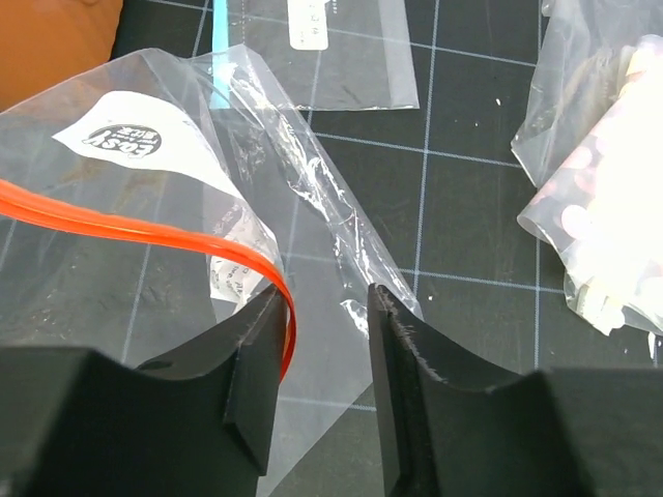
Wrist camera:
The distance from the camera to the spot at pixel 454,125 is 36.1 cm.
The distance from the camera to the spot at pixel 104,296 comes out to 30.3 cm.
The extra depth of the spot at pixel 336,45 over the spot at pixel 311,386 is 6.4 cm.
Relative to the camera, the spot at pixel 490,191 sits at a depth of 35.1 cm.
